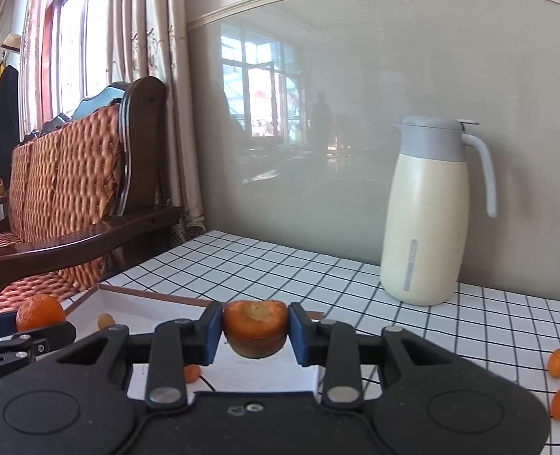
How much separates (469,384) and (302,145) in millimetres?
590

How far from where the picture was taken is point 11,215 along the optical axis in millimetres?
1303

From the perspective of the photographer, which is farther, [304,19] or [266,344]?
[304,19]

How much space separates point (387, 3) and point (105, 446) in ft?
2.101

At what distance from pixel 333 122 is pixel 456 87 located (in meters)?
0.249

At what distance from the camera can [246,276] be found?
522 millimetres

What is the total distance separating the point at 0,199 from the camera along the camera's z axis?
54.15 inches

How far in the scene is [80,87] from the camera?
1187 mm

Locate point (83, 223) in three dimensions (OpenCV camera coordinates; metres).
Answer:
(-0.530, -0.015, 0.699)

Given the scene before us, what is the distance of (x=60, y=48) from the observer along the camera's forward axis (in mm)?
1349

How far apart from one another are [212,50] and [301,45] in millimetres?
245

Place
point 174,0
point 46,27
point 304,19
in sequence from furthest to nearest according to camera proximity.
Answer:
point 46,27 > point 174,0 > point 304,19

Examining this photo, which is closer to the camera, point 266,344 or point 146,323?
point 266,344

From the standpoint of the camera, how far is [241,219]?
0.744 metres

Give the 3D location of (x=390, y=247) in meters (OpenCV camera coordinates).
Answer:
(0.166, 0.029, 0.433)

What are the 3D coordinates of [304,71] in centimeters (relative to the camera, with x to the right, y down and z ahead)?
(5.5, -31.3, 55.3)

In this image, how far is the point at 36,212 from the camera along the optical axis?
97.5cm

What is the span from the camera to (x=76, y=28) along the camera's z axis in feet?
3.836

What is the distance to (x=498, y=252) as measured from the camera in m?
0.447

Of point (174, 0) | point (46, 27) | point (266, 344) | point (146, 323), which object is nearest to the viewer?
point (266, 344)

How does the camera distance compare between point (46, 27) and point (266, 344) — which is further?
point (46, 27)

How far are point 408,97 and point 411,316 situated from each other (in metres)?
0.366

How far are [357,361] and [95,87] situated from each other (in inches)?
62.43
